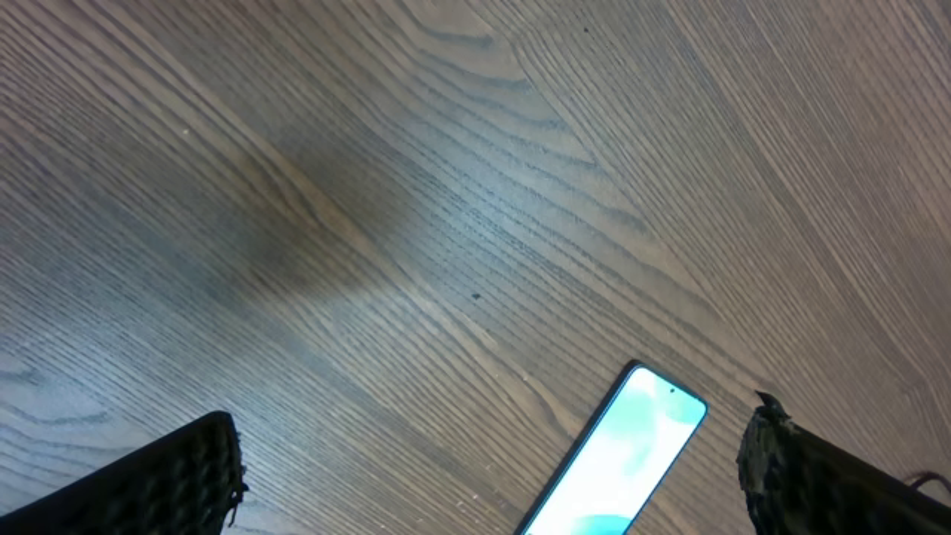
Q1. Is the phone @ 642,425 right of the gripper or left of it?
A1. right

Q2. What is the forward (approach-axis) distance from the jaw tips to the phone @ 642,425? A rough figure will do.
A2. around 18 cm

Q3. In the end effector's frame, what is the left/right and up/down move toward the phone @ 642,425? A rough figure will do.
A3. 12 cm right and 17 cm down

